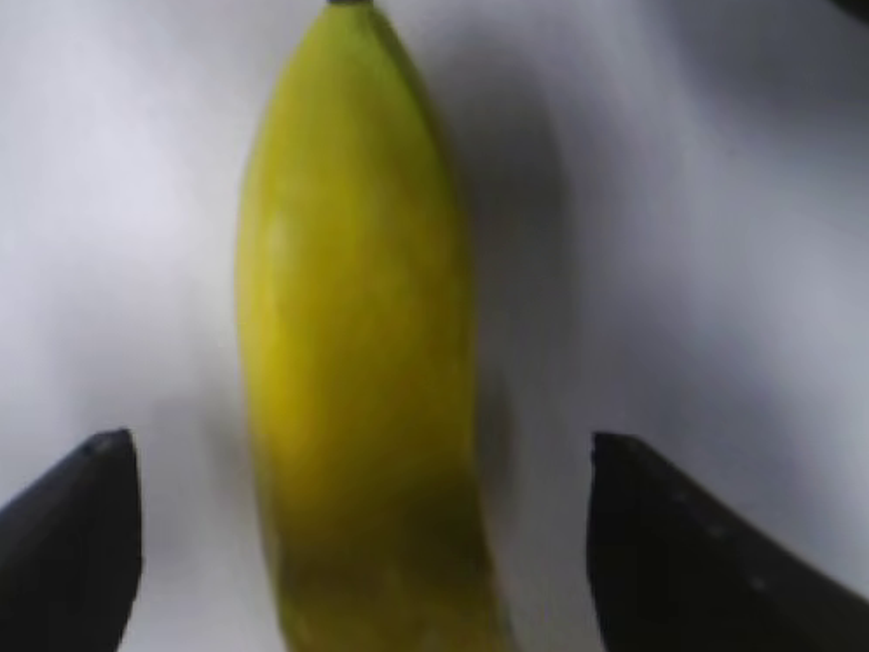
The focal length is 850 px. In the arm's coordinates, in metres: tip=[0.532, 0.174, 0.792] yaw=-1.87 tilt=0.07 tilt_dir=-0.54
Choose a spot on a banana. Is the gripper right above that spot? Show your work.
Banana: pixel (355, 330)
Where the gripper would land: (366, 502)
Offset right in the image ≈ -0.002 m
Offset up in the image ≈ 0.027 m
Image right, in the arm's axes = (cos(yaw), sin(yaw)) = (cos(-1.87), sin(-1.87)) = (-0.295, -0.956)
Image up, in the arm's axes = (-sin(yaw), cos(yaw)) = (0.956, -0.295)
Move = offset right × image right + offset up × image up = -0.002 × (-0.295, -0.956) + 0.027 × (0.956, -0.295) = (0.026, -0.006) m
Target = tip + move = (0.532, 0.174) + (0.026, -0.006) = (0.558, 0.168) m
Length of the move = √(0.026² + (-0.006)²) = 0.027 m
Lined up (within 0.02 m)? 0.027 ≥ 0.02, so no
